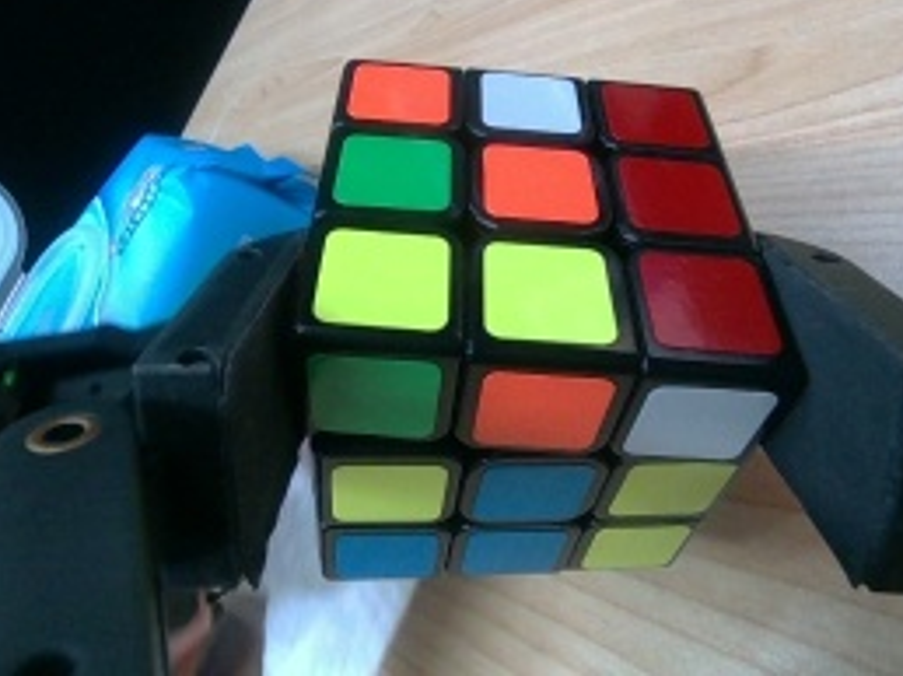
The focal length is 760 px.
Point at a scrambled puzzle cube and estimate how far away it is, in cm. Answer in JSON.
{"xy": [551, 355], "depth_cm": 7.6}
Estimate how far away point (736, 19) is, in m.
0.20
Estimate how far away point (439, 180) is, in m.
0.09
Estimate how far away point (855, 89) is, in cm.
15.9
